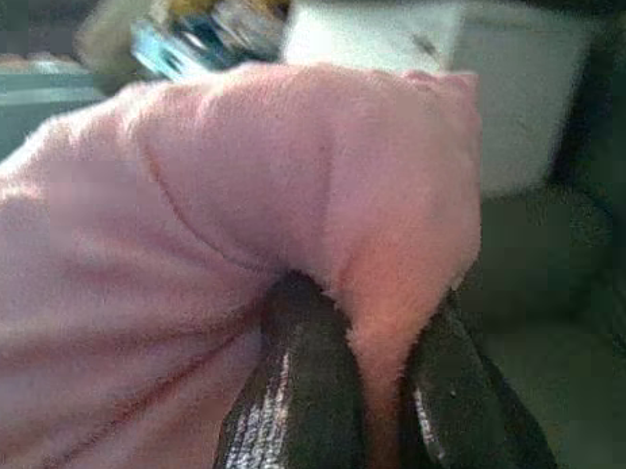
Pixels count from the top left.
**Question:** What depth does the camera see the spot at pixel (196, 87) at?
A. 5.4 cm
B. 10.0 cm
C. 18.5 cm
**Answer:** B.

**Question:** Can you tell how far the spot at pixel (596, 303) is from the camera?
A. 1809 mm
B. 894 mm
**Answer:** B.

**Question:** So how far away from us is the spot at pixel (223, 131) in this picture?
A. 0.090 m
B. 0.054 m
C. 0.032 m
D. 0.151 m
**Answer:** A.

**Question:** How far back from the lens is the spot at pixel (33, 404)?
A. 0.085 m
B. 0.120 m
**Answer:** A.

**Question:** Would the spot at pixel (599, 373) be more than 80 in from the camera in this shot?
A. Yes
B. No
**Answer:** B.

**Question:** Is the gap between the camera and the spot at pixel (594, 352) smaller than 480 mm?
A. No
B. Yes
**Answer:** A.

